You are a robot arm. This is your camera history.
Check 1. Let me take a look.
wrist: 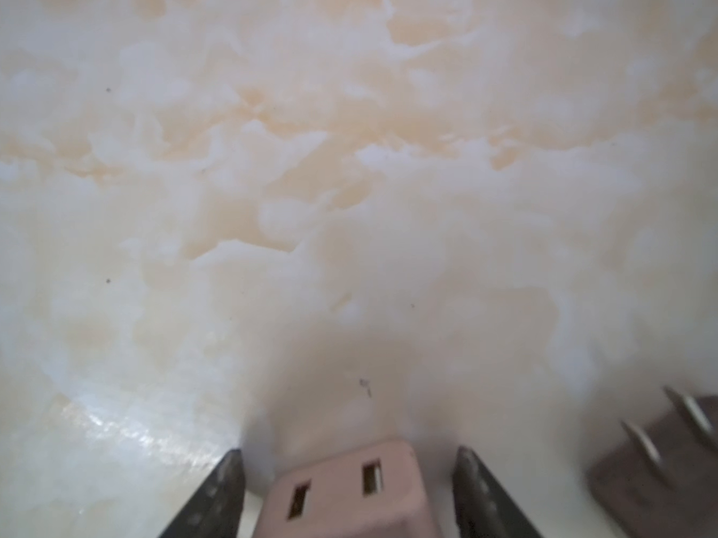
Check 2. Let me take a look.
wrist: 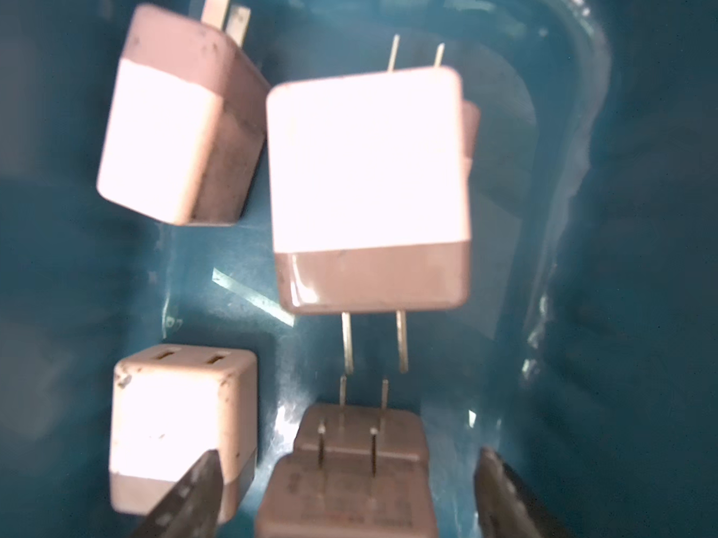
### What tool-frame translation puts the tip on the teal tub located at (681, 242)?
7.4 cm to the right, 5.8 cm up, 1.4 cm forward

